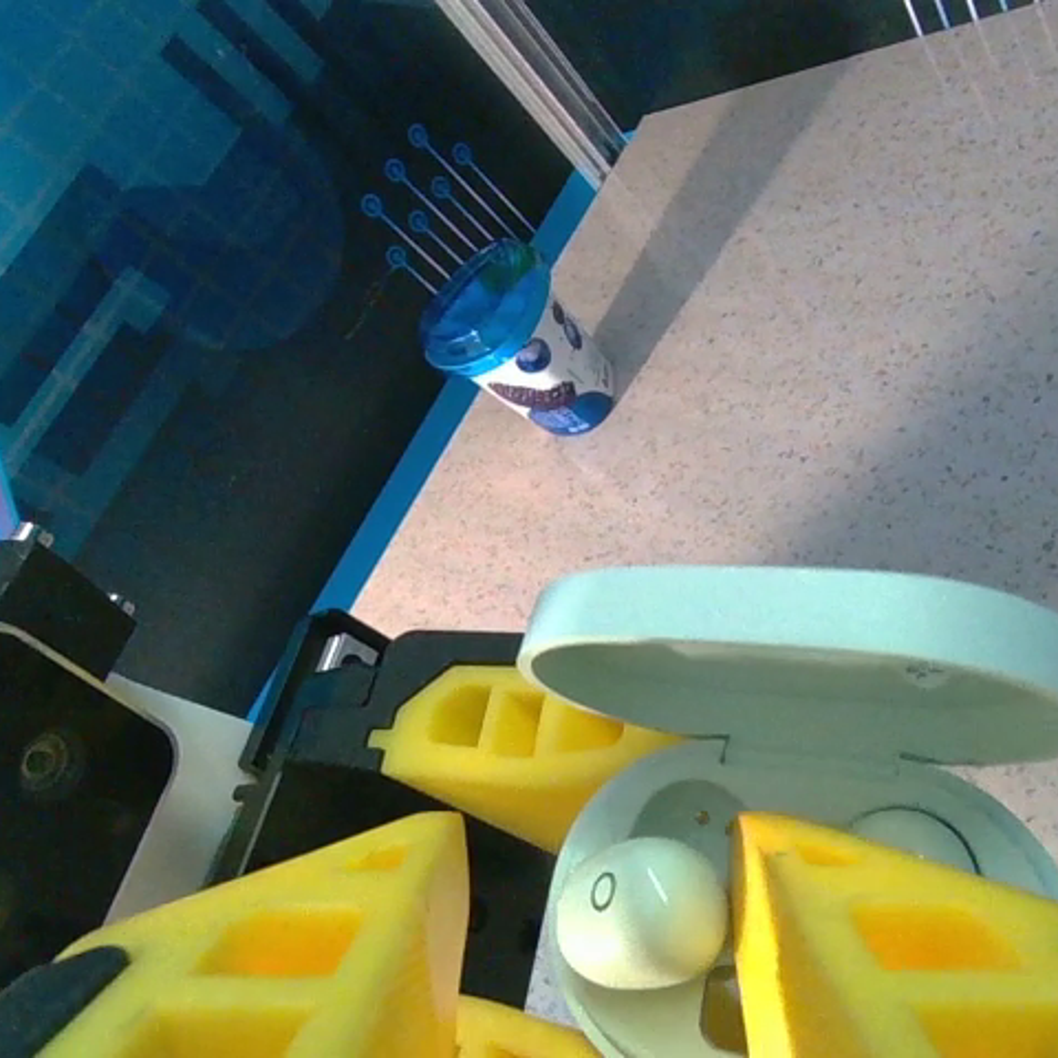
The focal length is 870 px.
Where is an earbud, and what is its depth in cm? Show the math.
Location: (640, 909)
Edges: (641, 838), (641, 988)
Apparent span = 988 - 838 = 150 px
Actual span ≈ 1.5 cm
Depth = focal length · actual span / apparent span = 870 · 1.5 / 150 = 8.7 cm
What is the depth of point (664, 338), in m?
0.572
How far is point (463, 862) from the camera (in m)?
0.091
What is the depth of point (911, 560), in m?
0.374
